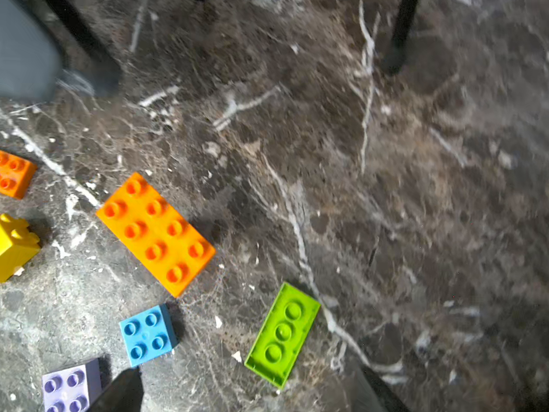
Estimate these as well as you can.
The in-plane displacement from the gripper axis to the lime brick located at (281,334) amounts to 3 cm to the right and 9 cm down.
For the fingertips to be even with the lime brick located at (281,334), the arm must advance 10 cm.
